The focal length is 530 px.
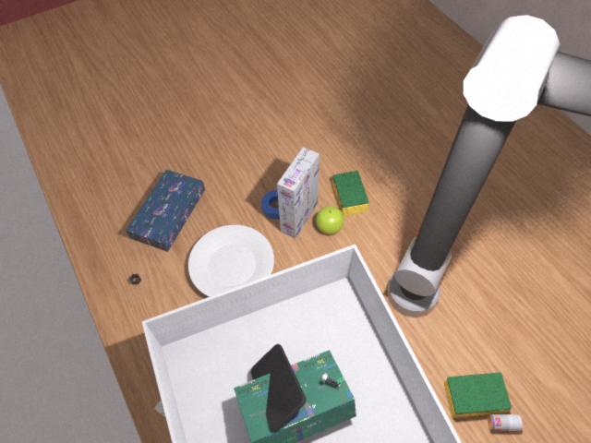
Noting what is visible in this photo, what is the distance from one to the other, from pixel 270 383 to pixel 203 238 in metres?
0.352

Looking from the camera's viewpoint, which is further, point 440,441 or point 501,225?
point 501,225

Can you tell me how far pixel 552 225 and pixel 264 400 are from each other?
713mm

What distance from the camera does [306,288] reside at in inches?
40.53

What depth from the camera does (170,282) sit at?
41.99 inches

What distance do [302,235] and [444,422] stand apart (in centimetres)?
47.1

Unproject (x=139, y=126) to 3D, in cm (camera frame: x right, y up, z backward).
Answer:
(-38.5, 23.4, -130.1)

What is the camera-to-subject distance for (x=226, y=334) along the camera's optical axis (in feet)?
3.285

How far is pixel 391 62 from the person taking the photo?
141.2 centimetres

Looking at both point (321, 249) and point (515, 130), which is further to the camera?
point (515, 130)

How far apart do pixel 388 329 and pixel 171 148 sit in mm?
678

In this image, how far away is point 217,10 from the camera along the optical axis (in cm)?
154.8

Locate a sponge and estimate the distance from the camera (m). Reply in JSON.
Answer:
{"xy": [476, 395], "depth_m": 0.902}

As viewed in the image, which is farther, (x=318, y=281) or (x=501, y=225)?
(x=501, y=225)

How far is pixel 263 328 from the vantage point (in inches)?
39.65

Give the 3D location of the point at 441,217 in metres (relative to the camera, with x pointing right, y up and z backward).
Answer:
(0.212, 0.006, -0.762)

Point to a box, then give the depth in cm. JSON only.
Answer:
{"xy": [166, 210], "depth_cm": 112.0}

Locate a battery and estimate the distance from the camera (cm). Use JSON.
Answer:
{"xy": [504, 423], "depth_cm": 88.4}

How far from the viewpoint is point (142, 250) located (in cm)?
110.9

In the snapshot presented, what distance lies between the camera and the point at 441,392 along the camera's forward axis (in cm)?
93.8
